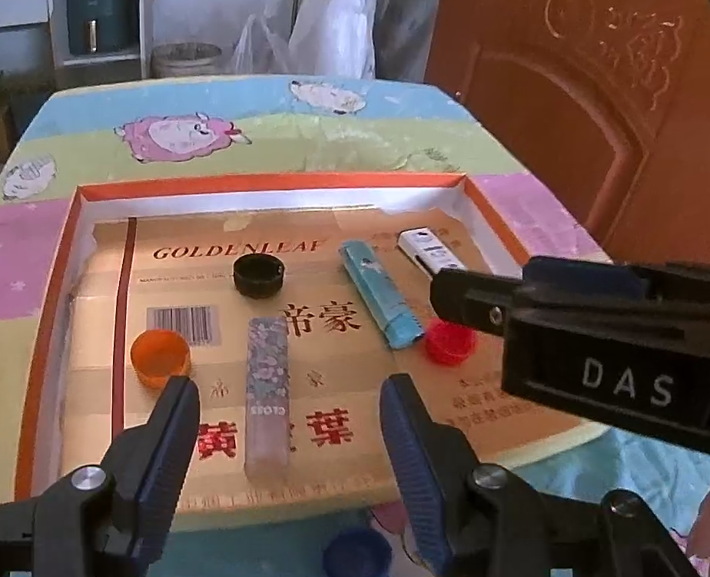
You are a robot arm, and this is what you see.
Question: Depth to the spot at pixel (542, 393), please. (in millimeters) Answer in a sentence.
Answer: Measured from the camera, the spot at pixel (542, 393) is 96 millimeters away.

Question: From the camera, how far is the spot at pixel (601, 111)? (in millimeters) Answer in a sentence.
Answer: The spot at pixel (601, 111) has a depth from the camera of 630 millimeters.

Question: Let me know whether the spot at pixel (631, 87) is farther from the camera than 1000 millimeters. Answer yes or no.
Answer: no

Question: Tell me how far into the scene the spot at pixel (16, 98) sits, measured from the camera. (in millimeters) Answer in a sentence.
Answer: The spot at pixel (16, 98) is at a depth of 1323 millimeters.

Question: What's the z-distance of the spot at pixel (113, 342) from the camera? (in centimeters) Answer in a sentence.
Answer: From where the picture was taken, the spot at pixel (113, 342) is about 22.8 centimeters away.

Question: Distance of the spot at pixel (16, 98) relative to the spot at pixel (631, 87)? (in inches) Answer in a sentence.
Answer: The distance of the spot at pixel (631, 87) from the spot at pixel (16, 98) is about 74.0 inches.

